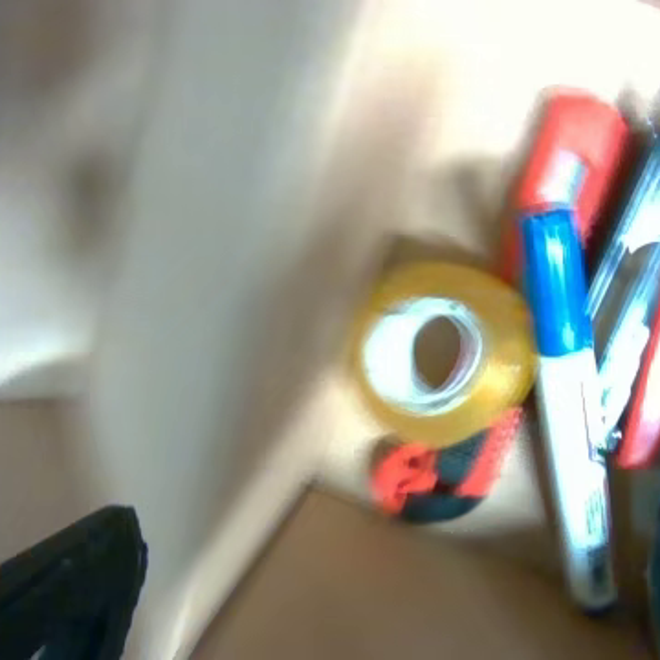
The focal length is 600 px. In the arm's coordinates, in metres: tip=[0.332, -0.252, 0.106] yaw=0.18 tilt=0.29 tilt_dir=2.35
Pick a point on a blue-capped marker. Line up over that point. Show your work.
Blue-capped marker: at (569, 387)
Going straight down, the gripper lands at: (435, 372)
Error right in the picture ~ 0.040 m
Error up in the picture ~ -0.001 m
Picture right, in the arm's axes = (cos(yaw), sin(yaw)) = (cos(0.18), sin(0.18)) = (0.984, 0.179)
Picture up, in the arm's axes = (-sin(yaw), cos(yaw)) = (-0.179, 0.984)
Move = error right * picture right + error up * picture up = 0.040 * (0.984, 0.179) + (-0.001) * (-0.179, 0.984) = (0.040, 0.006) m
Goal = tip + move = (0.332, -0.252) + (0.040, 0.006) = (0.372, -0.246) m
Length of the move = sqrt(0.040**2 + 0.006**2) = 0.040 m
Lined up to begin with (within 0.02 m)? 0.040 >= 0.02, so no
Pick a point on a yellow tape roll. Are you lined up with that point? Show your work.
Yellow tape roll: at (429, 292)
Going straight down, the gripper lands at: (435, 372)
Error right in the picture ~ -0.001 m
Error up in the picture ~ 0.027 m
Picture right, in the arm's axes = (cos(yaw), sin(yaw)) = (cos(0.18), sin(0.18)) = (0.984, 0.179)
Picture up, in the arm's axes = (-sin(yaw), cos(yaw)) = (-0.179, 0.984)
Move = error right * picture right + error up * picture up = -0.001 * (0.984, 0.179) + 0.027 * (-0.179, 0.984) = (-0.006, 0.026) m
Goal = tip + move = (0.332, -0.252) + (-0.006, 0.026) = (0.326, -0.226) m
Length of the move = sqrt((-0.006)**2 + 0.026**2) = 0.027 m
Lined up (within 0.02 m)? 0.027 >= 0.02, so no
